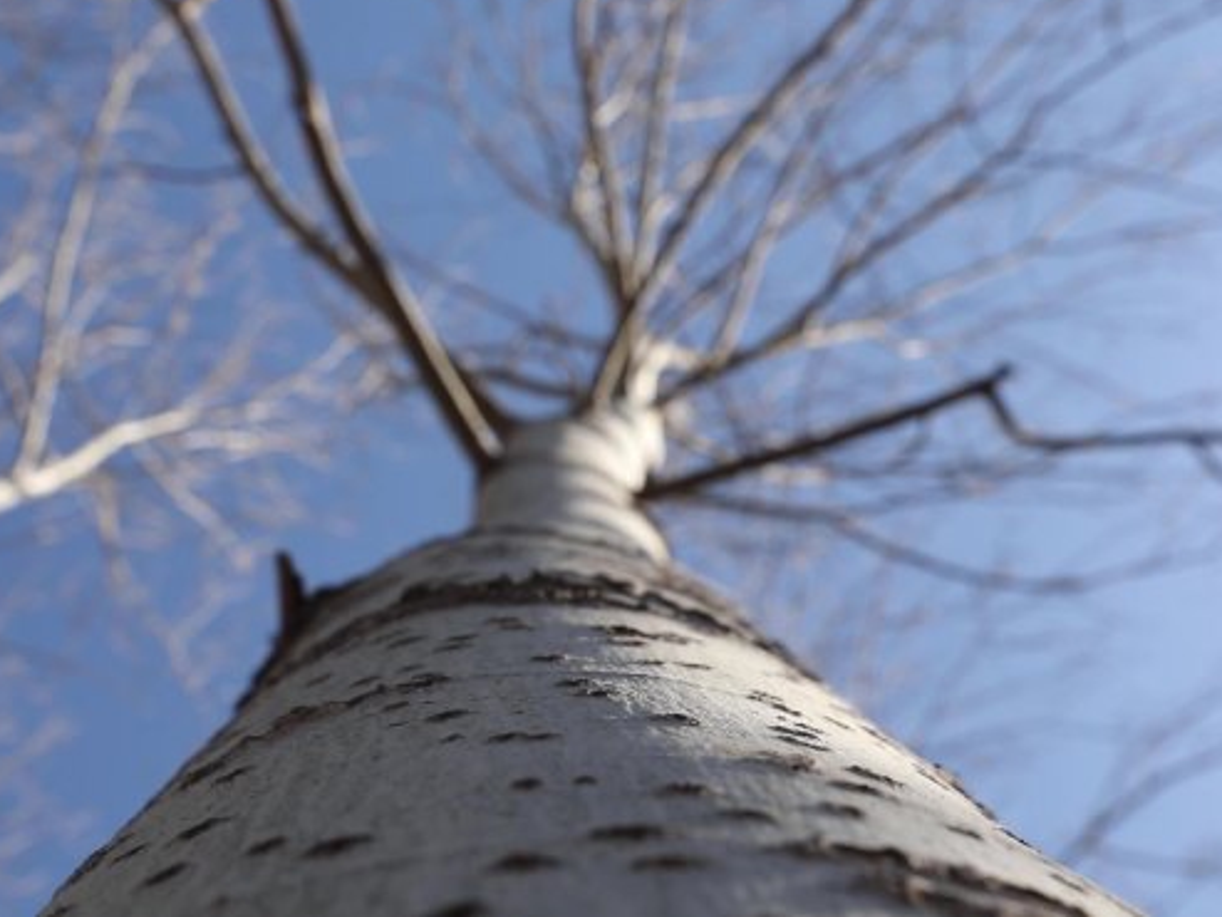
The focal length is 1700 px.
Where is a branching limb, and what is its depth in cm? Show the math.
Position in the image: (829, 437)
Edges: (643, 496), (1007, 375)
Apparent size = √((1007 − 643)² + (496 − 375)²) = 384 px
Actual size ≈ 45.5 cm
Depth = focal length × actual size / apparent size = 1700 × 45.5 / 384 = 201.4 cm
